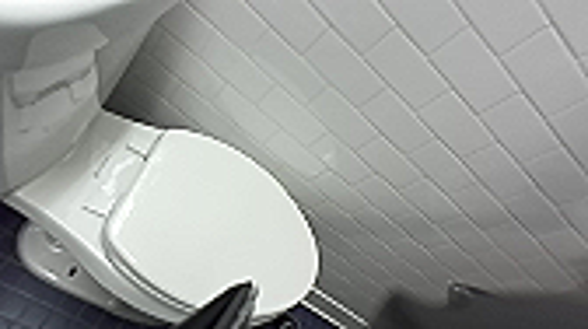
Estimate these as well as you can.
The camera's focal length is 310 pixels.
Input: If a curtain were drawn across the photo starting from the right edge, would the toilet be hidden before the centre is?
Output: no
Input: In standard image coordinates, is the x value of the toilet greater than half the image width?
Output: no
